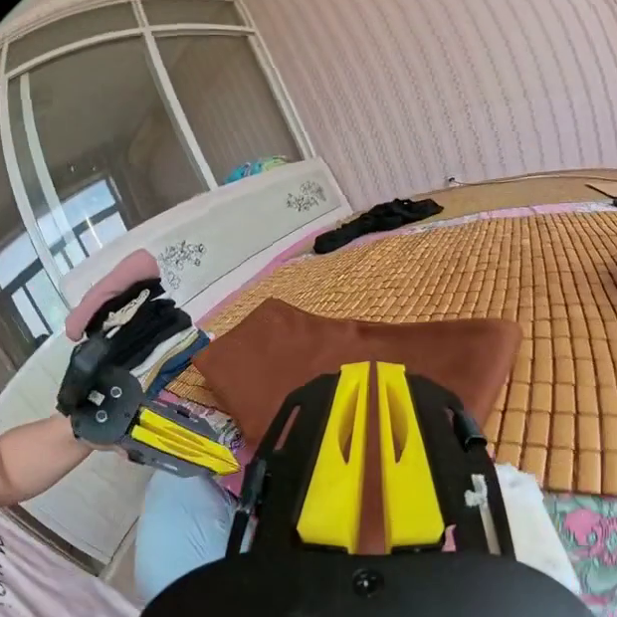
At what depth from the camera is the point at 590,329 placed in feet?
0.874

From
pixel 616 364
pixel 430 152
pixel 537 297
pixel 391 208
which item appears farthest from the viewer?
pixel 430 152

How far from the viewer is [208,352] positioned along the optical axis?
0.622m

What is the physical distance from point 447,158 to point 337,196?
944mm

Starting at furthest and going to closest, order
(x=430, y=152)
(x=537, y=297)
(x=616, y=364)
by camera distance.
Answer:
(x=430, y=152), (x=537, y=297), (x=616, y=364)

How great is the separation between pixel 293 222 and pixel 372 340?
1.695 meters

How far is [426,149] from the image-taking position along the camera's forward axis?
72.70 inches

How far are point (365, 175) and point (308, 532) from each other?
2527mm

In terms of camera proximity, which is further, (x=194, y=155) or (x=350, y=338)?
(x=194, y=155)

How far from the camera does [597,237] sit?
1.532 ft

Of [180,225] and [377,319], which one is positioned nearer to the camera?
[377,319]

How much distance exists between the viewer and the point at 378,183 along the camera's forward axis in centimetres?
222.0

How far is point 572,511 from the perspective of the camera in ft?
0.403

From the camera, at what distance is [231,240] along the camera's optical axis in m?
1.702

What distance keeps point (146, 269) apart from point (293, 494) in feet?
3.439

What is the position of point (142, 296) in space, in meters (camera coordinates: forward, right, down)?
(0.898, -0.571, -0.062)

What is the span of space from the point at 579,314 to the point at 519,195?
1.099 metres

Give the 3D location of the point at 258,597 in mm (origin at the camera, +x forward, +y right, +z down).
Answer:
(34, -13, 52)

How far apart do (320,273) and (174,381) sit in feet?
2.260

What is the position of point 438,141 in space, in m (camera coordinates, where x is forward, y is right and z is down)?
(1.760, 0.874, -1.287)

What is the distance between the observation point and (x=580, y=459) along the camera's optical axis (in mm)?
152

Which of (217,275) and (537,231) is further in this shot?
(217,275)

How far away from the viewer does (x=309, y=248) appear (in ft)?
5.891
